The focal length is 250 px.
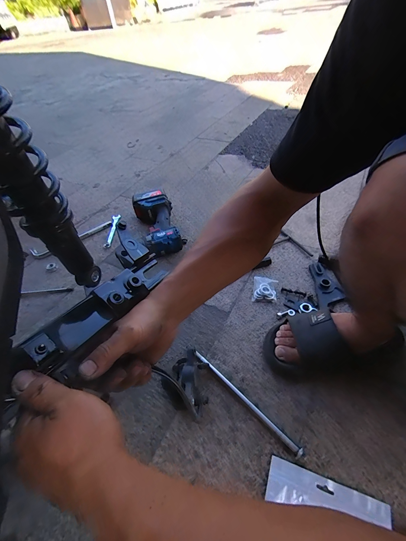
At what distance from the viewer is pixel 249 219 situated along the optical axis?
0.320 meters

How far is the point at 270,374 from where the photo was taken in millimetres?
473

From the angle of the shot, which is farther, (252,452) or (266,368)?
(266,368)

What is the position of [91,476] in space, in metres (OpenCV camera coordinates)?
(-0.072, 0.132, 0.159)

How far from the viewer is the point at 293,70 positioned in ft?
6.315

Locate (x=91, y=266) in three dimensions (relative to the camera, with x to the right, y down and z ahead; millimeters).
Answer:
(-134, -5, 298)

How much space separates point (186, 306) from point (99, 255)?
0.516 m

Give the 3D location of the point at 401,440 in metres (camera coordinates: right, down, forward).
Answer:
(0.311, 0.267, 0.389)

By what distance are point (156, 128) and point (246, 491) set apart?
61.30 inches

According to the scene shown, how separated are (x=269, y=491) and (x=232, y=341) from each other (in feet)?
0.785

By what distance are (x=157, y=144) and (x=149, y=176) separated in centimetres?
33.8

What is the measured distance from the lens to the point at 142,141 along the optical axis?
1.306 meters

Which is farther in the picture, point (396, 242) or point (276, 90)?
point (276, 90)

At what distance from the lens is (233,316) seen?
56.1cm

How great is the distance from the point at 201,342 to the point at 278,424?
200 mm

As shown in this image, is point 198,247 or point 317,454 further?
point 317,454

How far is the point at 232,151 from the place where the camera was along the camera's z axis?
113.2 cm

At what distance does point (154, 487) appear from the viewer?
0.497 feet

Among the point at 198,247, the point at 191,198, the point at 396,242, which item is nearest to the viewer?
the point at 396,242

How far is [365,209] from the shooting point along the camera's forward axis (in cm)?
19.6

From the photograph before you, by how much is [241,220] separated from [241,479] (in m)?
0.384

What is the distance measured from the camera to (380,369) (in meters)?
0.456

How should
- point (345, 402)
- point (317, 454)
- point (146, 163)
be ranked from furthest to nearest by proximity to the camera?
point (146, 163), point (345, 402), point (317, 454)
